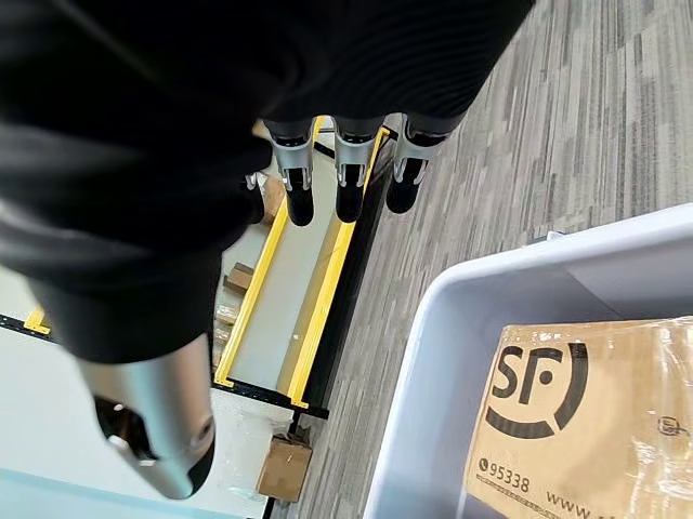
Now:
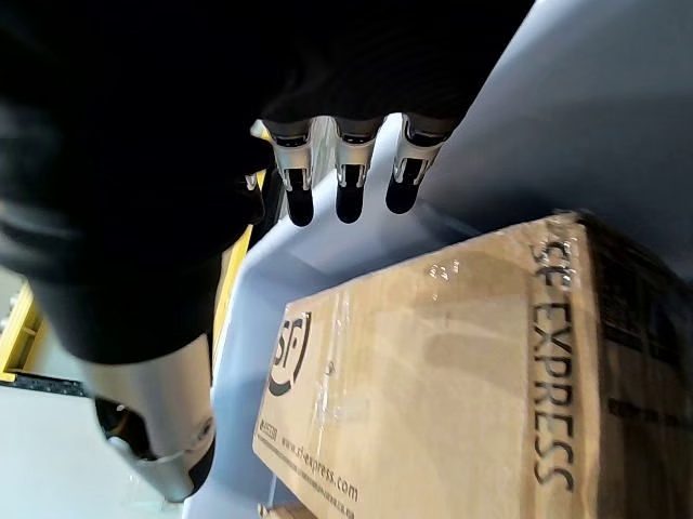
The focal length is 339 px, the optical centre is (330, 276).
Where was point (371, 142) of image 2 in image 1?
on the gripper
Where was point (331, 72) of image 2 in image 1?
on the gripper
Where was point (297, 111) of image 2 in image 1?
on the gripper
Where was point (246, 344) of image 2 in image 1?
[416, 362]
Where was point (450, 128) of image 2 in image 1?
on the gripper
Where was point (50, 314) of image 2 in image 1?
on the gripper
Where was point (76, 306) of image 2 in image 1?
on the gripper
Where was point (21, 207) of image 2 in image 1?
on the gripper
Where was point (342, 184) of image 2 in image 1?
on the gripper
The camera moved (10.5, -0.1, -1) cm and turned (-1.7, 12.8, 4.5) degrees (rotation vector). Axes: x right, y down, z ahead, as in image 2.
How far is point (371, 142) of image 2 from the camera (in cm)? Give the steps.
Match in image 1: it moves with the camera, so can't triangulate
Depth by eye: about 11.9 cm
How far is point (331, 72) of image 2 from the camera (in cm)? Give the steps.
Match in image 1: it moves with the camera, so can't triangulate
Depth by eye: about 6.9 cm
